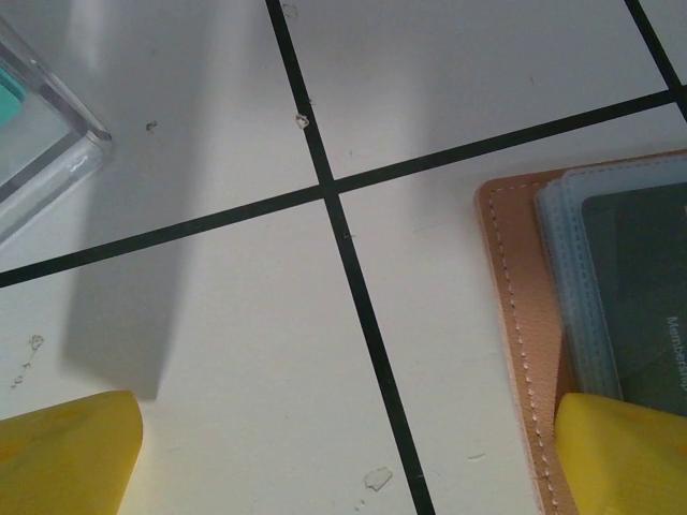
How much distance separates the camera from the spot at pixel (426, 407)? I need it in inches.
3.9in.

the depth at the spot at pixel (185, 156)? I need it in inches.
4.4in.

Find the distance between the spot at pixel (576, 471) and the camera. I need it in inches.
3.4in.

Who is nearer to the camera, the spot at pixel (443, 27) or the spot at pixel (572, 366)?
The spot at pixel (572, 366).

